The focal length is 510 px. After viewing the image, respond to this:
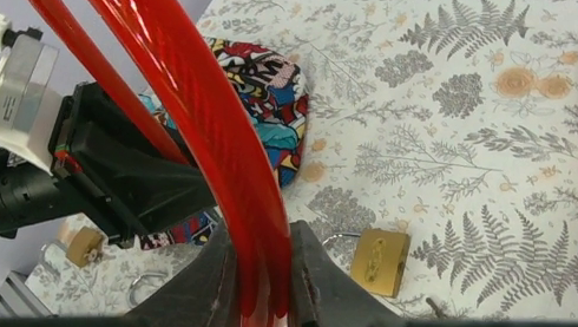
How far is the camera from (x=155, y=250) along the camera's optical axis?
2.345 ft

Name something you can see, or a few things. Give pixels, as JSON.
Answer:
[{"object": "cable", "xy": [155, 52]}]

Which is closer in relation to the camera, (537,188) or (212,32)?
(537,188)

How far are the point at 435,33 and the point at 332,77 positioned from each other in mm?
146

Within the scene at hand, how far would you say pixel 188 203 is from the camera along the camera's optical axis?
360 millimetres

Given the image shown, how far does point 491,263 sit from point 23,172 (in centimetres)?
40.7

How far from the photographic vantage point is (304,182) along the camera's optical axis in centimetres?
64.3

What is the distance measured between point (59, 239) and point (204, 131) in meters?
0.851

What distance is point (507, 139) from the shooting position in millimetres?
538

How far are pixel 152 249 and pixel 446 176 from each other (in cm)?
41.4

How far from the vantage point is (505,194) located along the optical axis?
51.1 centimetres

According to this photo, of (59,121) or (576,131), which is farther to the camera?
(576,131)

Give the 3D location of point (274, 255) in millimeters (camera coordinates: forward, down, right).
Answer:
(108, 19, -3)

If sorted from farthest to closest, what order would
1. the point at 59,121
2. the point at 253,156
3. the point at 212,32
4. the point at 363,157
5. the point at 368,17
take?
1. the point at 212,32
2. the point at 368,17
3. the point at 363,157
4. the point at 59,121
5. the point at 253,156

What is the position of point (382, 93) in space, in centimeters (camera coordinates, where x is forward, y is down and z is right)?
(64.9, -8.8, 11.8)

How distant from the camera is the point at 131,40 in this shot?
0.082 meters

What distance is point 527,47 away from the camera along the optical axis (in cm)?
57.9

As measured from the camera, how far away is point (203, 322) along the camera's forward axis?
0.073 metres
